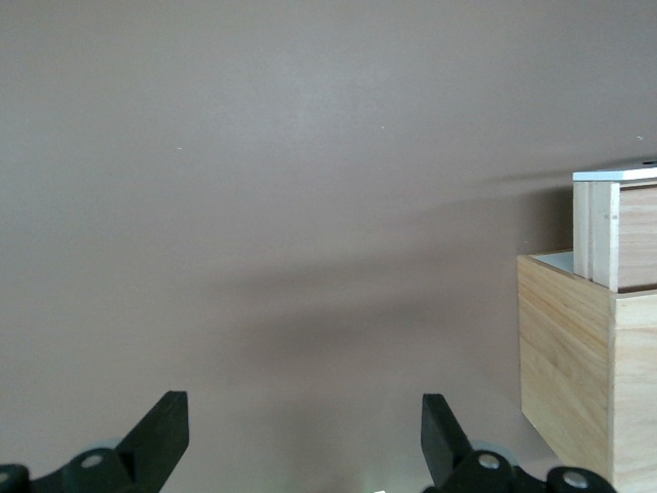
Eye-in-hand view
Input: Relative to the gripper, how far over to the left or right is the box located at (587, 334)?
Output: Right by 285 mm.
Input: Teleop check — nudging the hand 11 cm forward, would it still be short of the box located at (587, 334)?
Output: Yes.
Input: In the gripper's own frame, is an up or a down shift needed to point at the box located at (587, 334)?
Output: Down.
